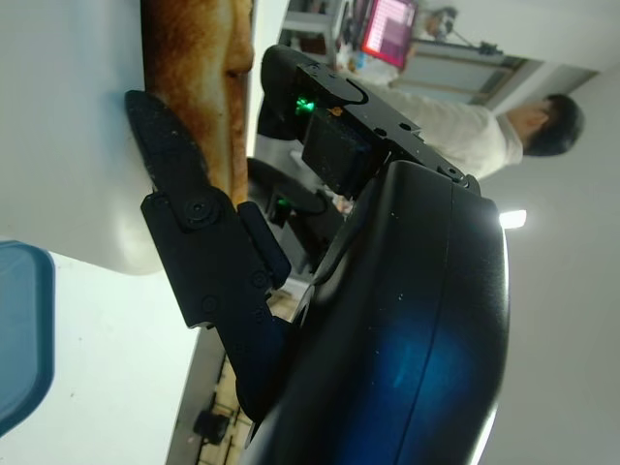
<question>Is the point at (573,266) further away from the camera than the point at (398,216)?
Options: No | Yes</question>
<answer>Yes</answer>
<question>Could you estimate how far the point at (558,420) is from the camera?
Options: 138.8cm | 204.4cm | 94.2cm</question>
<answer>204.4cm</answer>
<question>what depth is the point at (96,361) at
Options: 32.6cm | 54.6cm | 19.4cm | 11.6cm</question>
<answer>32.6cm</answer>
<question>Checking: how far is the point at (34,358) from my camera right now?
Options: 11.4cm | 24.3cm | 5.4cm | 2.5cm</question>
<answer>24.3cm</answer>
<question>depth check: the point at (41,332) vs the point at (267,343), which is farther
Options: the point at (41,332) | the point at (267,343)</question>
<answer>the point at (41,332)</answer>
